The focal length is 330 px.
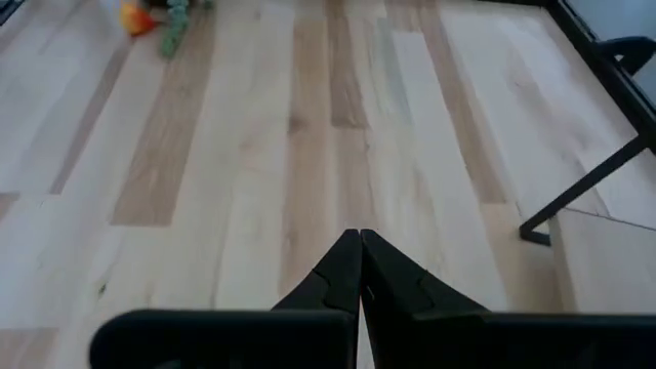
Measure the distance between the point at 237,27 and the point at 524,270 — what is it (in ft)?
1.345

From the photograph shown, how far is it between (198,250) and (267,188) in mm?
75

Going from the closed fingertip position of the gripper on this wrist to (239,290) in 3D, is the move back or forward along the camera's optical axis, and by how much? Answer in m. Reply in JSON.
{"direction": "forward", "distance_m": 0.128}

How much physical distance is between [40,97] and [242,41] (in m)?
0.212

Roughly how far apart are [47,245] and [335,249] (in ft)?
0.846

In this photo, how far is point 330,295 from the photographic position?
0.063 meters

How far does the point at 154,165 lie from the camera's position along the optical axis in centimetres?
28.9

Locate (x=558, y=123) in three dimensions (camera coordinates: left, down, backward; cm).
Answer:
(-26.2, -7.1, -37.8)

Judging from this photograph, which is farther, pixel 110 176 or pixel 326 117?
pixel 326 117

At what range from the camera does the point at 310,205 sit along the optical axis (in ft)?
0.929

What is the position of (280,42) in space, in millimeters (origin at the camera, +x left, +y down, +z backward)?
(59, -176, -408)

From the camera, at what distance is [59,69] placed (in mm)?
342

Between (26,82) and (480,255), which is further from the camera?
(26,82)

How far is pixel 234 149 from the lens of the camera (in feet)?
1.010

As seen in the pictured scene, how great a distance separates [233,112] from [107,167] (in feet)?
0.399

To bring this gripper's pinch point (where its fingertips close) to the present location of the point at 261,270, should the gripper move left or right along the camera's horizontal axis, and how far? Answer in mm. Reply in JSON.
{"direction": "left", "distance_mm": 60}

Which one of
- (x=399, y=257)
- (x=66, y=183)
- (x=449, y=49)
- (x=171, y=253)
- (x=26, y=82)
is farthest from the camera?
(x=449, y=49)

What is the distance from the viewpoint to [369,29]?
44.5cm

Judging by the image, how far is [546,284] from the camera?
0.266 metres

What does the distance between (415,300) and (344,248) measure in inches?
1.18

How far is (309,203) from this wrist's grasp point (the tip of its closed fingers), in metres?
0.177

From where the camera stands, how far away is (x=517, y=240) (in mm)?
286

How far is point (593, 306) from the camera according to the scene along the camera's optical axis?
211 mm

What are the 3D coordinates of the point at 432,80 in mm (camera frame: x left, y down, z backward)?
(-123, -126, -397)

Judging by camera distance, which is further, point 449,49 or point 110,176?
point 449,49

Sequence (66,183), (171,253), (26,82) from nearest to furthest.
(171,253) < (66,183) < (26,82)

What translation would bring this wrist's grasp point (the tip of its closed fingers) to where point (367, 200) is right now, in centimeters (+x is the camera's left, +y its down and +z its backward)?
(-2.3, -0.6, -18.3)
